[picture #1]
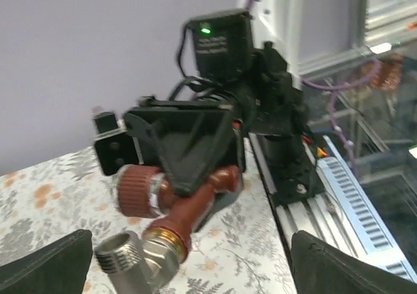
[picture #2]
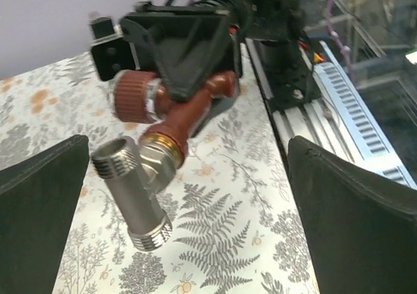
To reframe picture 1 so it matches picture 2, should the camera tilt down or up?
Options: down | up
down
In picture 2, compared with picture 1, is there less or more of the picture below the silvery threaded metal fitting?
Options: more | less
more
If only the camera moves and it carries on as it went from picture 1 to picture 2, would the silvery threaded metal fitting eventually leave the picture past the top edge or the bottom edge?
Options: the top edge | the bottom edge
the top edge
